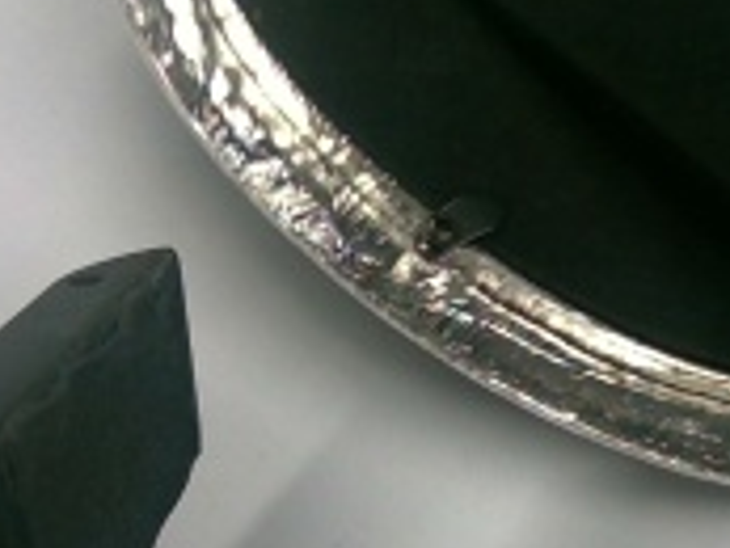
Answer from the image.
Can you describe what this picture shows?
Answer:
A blurry close-up shows a shiny, curved silver rim around a dark area, with a small dark tab on the rim and a dark angular gripper finger at the lower left.
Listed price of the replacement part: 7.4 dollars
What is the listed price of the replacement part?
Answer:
The listed price is 7.4 dollars.
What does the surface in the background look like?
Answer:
It is a plain, smooth, pale grey surface.
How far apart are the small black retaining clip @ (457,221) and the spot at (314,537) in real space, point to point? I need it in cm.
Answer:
4.5cm
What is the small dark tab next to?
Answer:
It is on the inner edge of the shiny silver rim, next to the dark area.
